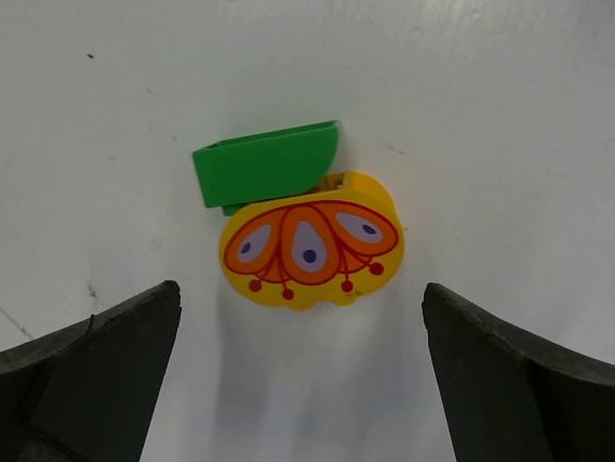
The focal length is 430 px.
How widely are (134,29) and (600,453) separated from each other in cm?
17.8

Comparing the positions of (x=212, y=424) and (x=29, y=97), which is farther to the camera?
(x=212, y=424)

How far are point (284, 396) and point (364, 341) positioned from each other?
4.9 cm

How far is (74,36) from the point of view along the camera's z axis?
160 mm

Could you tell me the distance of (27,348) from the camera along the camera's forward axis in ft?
0.29

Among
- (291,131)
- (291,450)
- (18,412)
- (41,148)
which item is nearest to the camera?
(18,412)

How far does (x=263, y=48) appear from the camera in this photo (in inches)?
6.06

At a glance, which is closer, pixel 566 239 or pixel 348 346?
pixel 566 239

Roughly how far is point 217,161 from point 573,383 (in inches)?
4.36

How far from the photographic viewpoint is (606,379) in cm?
6.5

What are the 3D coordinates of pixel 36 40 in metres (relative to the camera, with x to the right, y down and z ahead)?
(-0.103, -0.072, 0.162)

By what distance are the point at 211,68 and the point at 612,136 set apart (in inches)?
5.81

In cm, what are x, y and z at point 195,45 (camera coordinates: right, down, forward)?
(-4.1, -6.8, 15.6)

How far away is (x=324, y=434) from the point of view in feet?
0.67

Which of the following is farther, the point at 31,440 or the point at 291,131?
the point at 291,131

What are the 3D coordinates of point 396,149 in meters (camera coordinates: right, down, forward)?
(0.033, -0.030, 0.160)

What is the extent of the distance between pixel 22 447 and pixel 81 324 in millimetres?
37

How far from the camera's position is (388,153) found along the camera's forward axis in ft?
0.53

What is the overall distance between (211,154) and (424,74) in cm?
8.0

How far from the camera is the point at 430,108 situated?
0.504 feet

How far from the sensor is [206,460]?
219 millimetres

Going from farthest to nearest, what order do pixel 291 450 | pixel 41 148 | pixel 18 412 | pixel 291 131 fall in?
pixel 291 450 → pixel 41 148 → pixel 291 131 → pixel 18 412

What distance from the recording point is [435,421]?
196 millimetres
